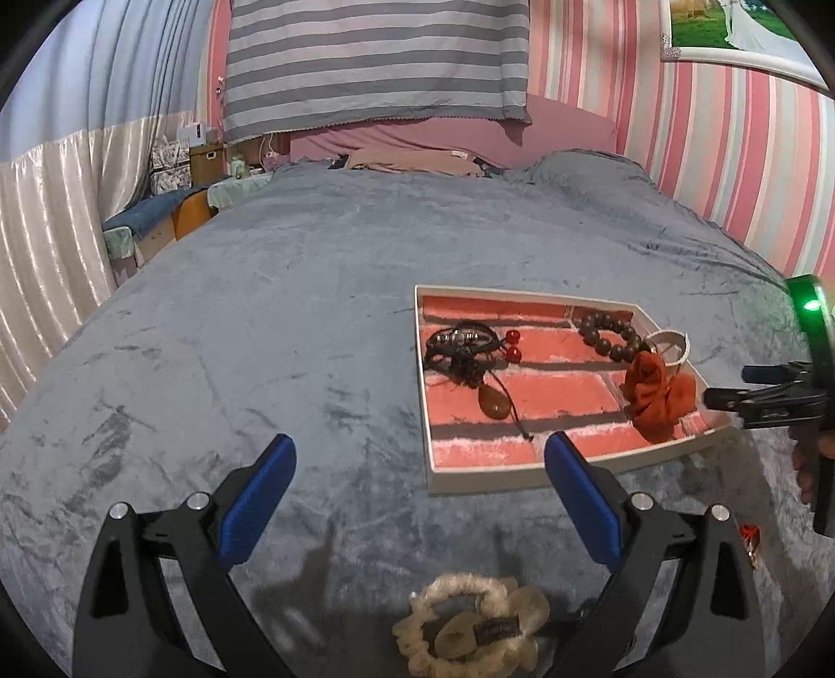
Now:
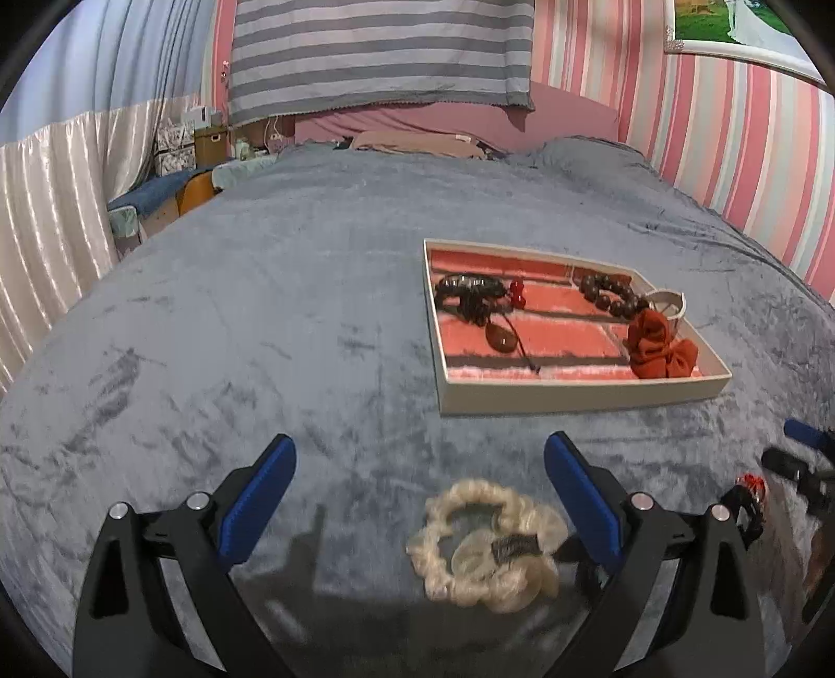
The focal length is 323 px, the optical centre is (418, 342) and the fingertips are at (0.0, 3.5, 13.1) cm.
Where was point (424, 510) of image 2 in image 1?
[408, 600]
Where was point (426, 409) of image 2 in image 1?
[413, 488]
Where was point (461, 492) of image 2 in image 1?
[443, 588]
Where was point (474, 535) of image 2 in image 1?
[456, 619]
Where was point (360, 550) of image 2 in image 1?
[349, 631]
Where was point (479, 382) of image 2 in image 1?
[466, 469]
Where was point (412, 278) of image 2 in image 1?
[402, 328]
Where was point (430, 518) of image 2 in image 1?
[413, 609]
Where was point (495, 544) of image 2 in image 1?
[477, 626]
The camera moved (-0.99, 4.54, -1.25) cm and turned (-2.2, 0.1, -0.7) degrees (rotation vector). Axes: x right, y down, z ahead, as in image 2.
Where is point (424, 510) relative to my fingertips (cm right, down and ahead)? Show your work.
Same point in image 1: (408, 600)
Lens distortion: too large to triangulate
Estimated depth ~ 16.3 cm
Right of the camera ~ 0.3 cm
Down from the camera ~ 9.4 cm
Offset = (right, down, depth) - fingertips = (0.3, 9.4, 16.3) - (0.0, 3.5, 13.1) = (0.3, 5.9, 3.2) cm
Is that point where the fingertips would close? no
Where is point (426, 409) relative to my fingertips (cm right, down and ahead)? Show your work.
Same point in image 1: (413, 488)
Lens distortion: too large to triangulate
Estimated depth ~ 22.1 cm
Right of the camera = (x - centre x) * depth / focal length = (426 - 418) * 22.1 / 323 = 0.5 cm
Down from the camera = (y - centre y) * depth / focal length = (409 - 342) * 22.1 / 323 = 4.6 cm
Offset = (right, down, depth) - fingertips = (0.5, 4.6, 22.1) - (0.0, 3.5, 13.1) = (0.5, 1.1, 9.0) cm
Is that point where the fingertips would close? no
